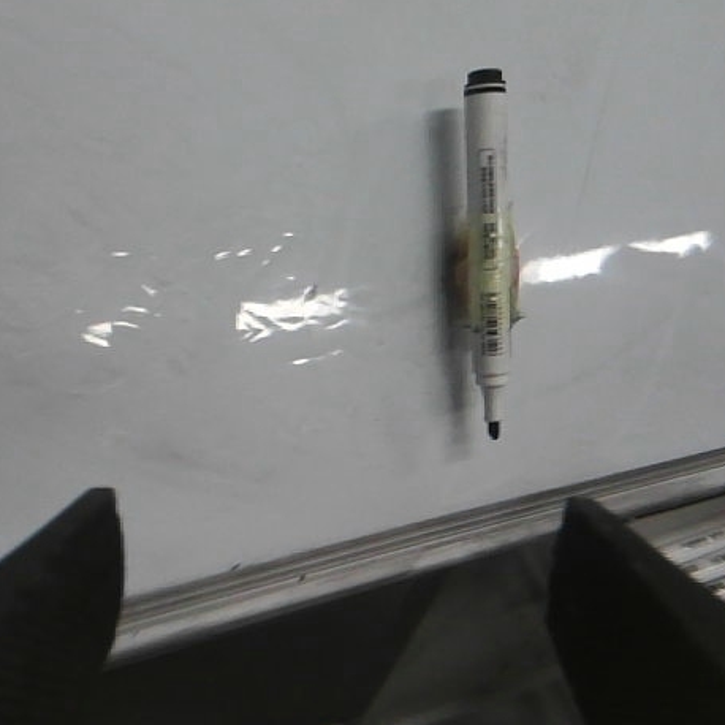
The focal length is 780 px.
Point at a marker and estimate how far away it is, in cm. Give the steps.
Position in the image: (493, 266)
Edges: (485, 68), (497, 437)
Apparent size = sqrt((497 - 485)^2 + (437 - 68)^2) = 369 px
True size ≈ 13.5 cm
Distance = focal length * true size / apparent size = 780 * 13.5 / 369 = 28.5 cm
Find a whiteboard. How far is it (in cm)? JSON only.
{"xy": [148, 208], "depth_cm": 25.1}
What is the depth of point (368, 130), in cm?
27.6
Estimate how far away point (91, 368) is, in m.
0.25
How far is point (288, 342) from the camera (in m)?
0.27
